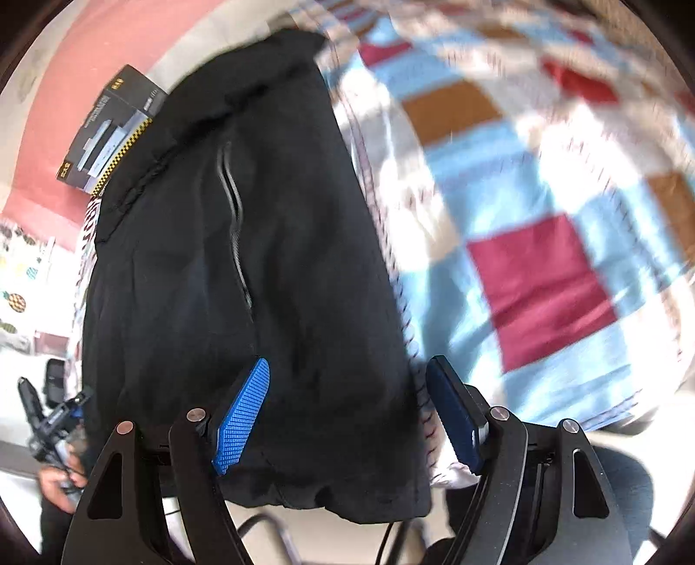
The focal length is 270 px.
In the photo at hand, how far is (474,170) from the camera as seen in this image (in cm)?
13.2

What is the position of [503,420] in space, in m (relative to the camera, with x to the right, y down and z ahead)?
(0.049, 0.040, 0.066)

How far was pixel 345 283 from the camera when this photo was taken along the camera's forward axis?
0.379 feet

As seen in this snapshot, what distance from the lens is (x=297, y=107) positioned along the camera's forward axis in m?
0.17

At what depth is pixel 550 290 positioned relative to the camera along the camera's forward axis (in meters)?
0.10

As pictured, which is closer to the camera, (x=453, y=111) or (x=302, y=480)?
(x=302, y=480)

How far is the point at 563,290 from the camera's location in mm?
95

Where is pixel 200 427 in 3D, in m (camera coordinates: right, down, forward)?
(-0.044, 0.041, 0.065)

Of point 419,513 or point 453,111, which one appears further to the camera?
point 453,111

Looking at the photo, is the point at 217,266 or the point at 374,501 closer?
the point at 374,501

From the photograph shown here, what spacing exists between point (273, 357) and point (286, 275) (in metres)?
0.04

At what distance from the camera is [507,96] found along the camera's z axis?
0.450ft

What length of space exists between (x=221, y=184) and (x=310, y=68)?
0.553 ft

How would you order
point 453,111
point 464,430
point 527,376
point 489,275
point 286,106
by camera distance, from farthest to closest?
point 286,106, point 453,111, point 489,275, point 527,376, point 464,430

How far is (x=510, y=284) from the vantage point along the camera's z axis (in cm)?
10.7

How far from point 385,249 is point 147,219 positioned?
0.812 feet

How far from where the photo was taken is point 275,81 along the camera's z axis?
8.63 inches

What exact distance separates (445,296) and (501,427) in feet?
0.22

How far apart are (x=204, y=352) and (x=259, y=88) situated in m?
0.28

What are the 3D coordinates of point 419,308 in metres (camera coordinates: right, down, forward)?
(0.034, 0.008, 0.122)

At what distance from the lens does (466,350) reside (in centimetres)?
10.6

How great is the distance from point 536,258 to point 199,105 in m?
0.36

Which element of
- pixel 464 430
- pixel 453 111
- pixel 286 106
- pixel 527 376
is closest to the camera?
pixel 464 430
